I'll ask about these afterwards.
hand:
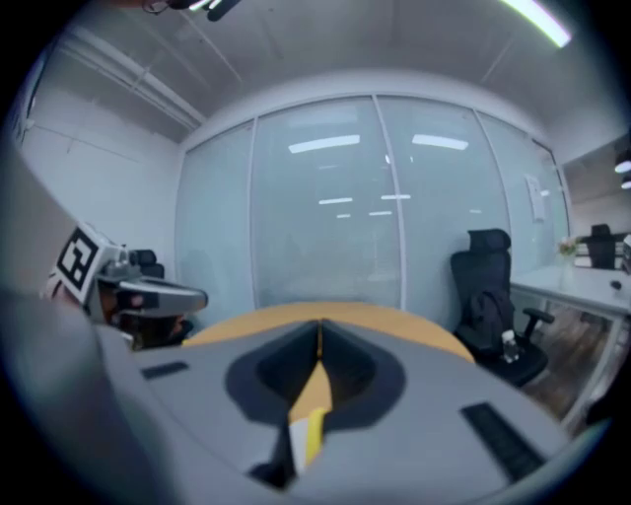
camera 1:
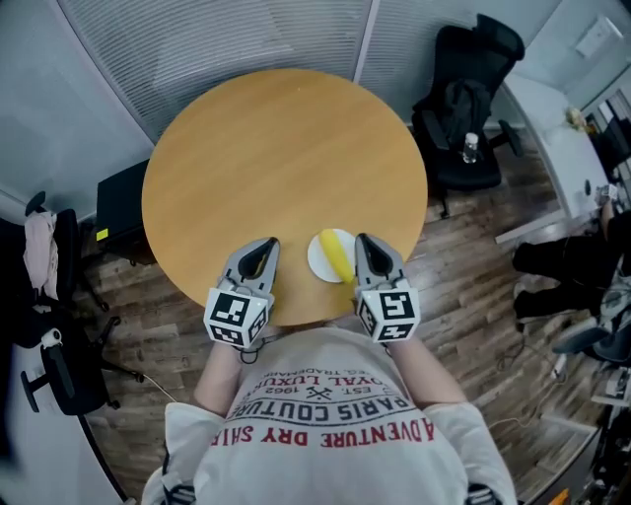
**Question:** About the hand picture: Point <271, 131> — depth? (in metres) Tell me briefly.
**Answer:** The image puts point <271, 131> at a depth of 1.057 metres.

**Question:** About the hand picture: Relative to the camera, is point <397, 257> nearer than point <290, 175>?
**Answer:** Yes

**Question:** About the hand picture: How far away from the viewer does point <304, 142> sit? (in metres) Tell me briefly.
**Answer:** The distance between the lens and point <304, 142> is 0.999 metres.

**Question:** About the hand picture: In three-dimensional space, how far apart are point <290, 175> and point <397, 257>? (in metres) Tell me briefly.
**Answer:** The distance separating point <290, 175> and point <397, 257> is roughly 0.945 metres.

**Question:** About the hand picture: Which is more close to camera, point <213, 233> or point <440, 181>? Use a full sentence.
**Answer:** Comparing point <213, 233> and point <440, 181>, the smaller distance from the camera belongs to point <440, 181>.

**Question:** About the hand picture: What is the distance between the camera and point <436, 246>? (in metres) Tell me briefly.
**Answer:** The z-distance from the camera to point <436, 246> is 0.830 metres.

